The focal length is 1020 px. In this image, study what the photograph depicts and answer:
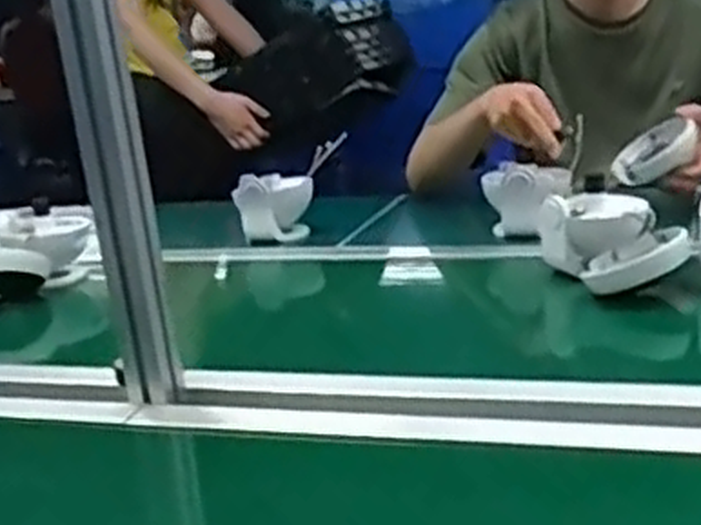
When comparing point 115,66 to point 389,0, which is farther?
point 389,0

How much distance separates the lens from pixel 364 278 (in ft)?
4.758

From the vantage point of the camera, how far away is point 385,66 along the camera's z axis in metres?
2.066

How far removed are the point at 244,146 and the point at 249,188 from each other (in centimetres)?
58.8

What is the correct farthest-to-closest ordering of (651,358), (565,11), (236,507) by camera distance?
(565,11)
(651,358)
(236,507)

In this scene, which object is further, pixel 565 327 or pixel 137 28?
pixel 137 28

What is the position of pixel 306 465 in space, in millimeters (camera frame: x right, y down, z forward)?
(-37, 169, 841)

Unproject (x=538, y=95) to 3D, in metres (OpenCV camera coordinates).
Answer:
(0.250, -0.222, 1.374)

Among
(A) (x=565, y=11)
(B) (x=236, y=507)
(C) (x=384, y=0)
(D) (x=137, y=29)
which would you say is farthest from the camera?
(C) (x=384, y=0)

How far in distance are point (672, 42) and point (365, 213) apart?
572mm

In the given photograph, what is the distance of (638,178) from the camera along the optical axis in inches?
52.96

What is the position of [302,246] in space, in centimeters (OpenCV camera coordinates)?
(-6.9, -2.3, 147.3)

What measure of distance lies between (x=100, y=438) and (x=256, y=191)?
596 millimetres

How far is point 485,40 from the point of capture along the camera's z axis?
65.68 inches

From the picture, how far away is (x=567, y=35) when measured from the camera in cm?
165.8

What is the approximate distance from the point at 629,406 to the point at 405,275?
61.0cm

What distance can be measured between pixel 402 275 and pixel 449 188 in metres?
0.259

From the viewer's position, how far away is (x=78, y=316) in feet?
4.469

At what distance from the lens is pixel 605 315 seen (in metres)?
1.140

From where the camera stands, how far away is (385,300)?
4.739 ft

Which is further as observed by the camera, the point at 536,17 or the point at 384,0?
the point at 384,0

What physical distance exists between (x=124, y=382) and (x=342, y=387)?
206 millimetres

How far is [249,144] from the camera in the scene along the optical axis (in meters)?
2.022
